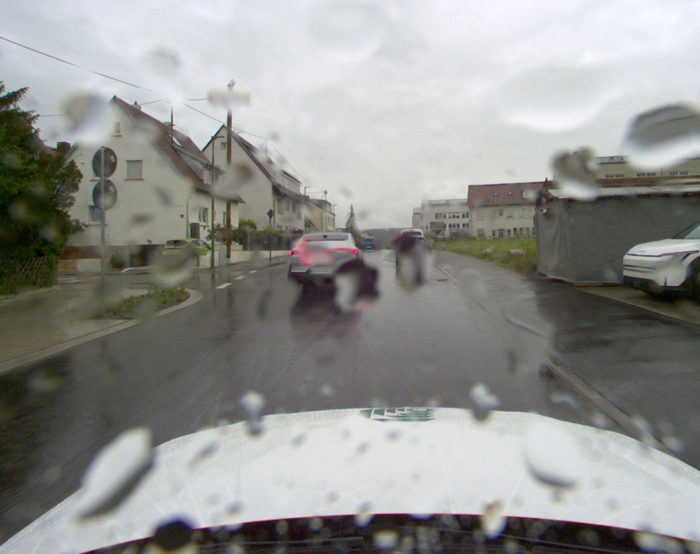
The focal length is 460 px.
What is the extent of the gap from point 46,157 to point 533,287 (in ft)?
46.0

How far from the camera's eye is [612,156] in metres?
70.8

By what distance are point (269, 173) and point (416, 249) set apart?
29951 millimetres

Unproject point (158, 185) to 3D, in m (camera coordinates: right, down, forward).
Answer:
(-11.52, -5.62, 29.04)

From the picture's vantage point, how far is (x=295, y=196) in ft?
176

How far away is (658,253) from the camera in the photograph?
7353mm

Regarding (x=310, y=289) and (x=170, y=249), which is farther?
(x=170, y=249)

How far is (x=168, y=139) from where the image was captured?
108 ft

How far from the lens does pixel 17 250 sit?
11594 mm

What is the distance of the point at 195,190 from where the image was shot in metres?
30.2

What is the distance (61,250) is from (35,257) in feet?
3.91

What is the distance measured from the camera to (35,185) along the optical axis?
405 inches

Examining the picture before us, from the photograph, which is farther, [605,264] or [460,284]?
[460,284]

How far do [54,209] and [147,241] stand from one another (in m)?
15.9

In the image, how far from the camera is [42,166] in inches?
461

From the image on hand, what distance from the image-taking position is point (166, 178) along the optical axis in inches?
1138

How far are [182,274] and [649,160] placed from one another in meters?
75.0

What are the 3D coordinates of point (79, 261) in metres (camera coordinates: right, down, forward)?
(-14.59, -0.97, 26.81)

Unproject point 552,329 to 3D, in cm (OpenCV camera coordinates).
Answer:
(303, 75, 671)

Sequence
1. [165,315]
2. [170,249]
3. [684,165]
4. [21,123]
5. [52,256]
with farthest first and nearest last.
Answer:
[684,165]
[170,249]
[52,256]
[21,123]
[165,315]

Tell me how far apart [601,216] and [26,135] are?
1360 centimetres

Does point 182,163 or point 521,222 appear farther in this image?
point 521,222

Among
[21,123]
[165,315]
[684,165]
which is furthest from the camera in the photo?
[684,165]
